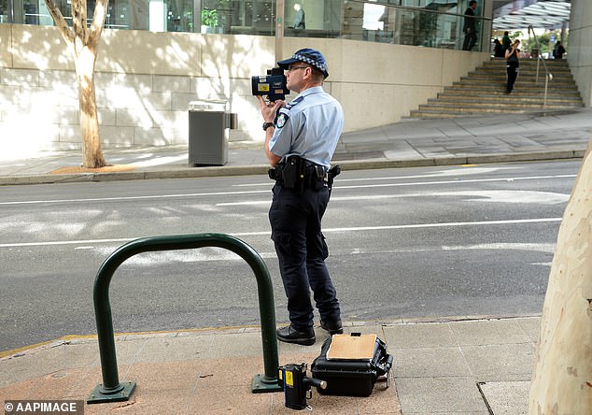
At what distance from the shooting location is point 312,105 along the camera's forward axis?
193 inches

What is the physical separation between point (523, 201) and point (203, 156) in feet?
26.0

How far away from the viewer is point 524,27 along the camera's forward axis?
56.5 metres

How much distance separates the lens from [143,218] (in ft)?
33.6

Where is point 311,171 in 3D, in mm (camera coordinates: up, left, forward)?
(241, -103, 4871)

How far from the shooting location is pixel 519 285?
258 inches

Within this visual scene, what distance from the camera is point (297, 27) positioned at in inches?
812

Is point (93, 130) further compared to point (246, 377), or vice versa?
point (93, 130)

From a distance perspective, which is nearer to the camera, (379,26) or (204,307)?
(204,307)

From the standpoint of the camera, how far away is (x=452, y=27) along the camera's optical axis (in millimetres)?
24297

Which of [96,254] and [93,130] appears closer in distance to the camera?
[96,254]

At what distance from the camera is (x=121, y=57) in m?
20.1

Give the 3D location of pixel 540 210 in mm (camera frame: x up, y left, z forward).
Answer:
(-43, -3208, 9531)

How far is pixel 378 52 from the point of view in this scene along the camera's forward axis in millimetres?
21641

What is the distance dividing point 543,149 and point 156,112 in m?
10.4

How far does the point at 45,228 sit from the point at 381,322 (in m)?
6.03

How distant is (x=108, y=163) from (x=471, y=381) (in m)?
14.4

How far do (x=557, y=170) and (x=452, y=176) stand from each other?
1.91 metres

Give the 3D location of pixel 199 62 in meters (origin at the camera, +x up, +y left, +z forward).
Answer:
(4.03, 2.68, 20.12)

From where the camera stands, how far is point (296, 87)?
5.05m

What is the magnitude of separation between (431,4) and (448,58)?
1.84 metres

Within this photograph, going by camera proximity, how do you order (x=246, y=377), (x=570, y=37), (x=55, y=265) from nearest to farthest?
(x=246, y=377) < (x=55, y=265) < (x=570, y=37)

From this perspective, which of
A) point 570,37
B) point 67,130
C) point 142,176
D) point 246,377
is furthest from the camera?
point 570,37
